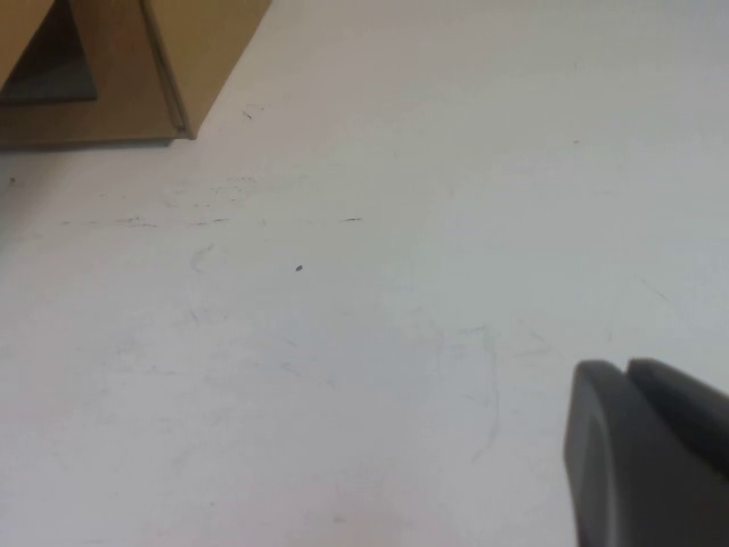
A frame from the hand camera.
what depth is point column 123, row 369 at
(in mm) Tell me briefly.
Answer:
Looking through the camera, point column 123, row 369 is about 322 millimeters away.
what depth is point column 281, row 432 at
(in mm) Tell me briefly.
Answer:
Looking through the camera, point column 281, row 432 is about 283 millimeters away.
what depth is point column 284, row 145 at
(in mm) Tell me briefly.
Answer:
Looking through the camera, point column 284, row 145 is about 462 millimeters away.
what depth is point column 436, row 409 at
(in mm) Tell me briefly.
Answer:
Looking through the camera, point column 436, row 409 is about 282 millimeters away.
